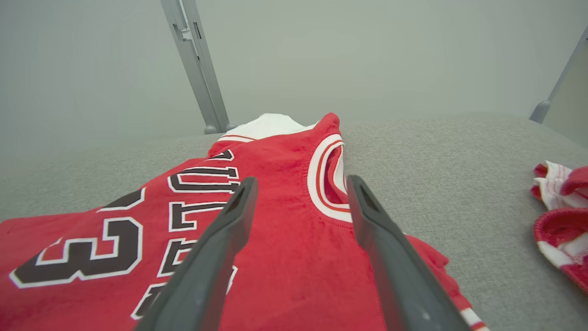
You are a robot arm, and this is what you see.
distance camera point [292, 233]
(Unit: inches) 7.3
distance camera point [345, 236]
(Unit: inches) 6.8
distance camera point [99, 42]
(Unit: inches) 20.8
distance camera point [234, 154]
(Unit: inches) 9.2
